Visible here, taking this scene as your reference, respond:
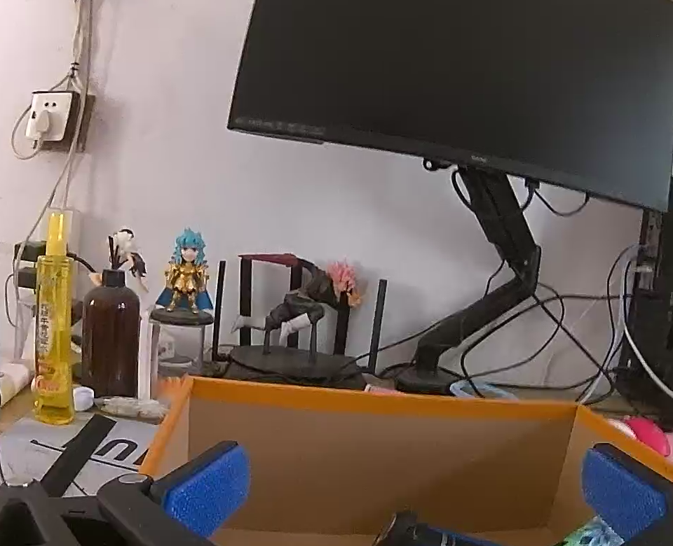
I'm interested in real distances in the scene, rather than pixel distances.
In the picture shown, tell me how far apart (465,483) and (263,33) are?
20.31 inches

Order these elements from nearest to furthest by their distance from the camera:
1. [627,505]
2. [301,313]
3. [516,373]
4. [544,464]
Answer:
1. [627,505]
2. [544,464]
3. [301,313]
4. [516,373]

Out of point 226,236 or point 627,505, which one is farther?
point 226,236

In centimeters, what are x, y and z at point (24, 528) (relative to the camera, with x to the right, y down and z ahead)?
(-6.2, 4.5, 7.8)

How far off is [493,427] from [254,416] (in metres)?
0.17

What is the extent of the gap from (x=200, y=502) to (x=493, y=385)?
0.83m

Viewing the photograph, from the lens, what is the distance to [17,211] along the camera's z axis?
0.82 metres

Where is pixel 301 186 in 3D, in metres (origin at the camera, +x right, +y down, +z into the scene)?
(-0.059, -0.140, 0.842)

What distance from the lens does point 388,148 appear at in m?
0.59

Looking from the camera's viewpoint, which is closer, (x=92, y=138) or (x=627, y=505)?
(x=627, y=505)

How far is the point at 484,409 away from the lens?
350mm

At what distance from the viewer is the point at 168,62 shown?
0.81 metres

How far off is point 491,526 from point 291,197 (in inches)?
23.95

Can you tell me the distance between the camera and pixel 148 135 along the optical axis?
2.702ft

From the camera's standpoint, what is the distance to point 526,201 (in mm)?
821

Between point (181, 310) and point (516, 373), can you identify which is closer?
point (181, 310)

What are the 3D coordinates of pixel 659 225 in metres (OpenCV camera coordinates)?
(0.578, -0.099, 0.820)

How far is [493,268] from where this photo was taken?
86.7 centimetres

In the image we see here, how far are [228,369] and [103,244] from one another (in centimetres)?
33.1

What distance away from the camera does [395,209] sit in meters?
0.85

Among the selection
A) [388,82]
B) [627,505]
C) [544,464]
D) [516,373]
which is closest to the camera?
[627,505]

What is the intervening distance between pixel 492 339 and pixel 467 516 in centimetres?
54.7

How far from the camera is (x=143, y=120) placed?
82.1 centimetres
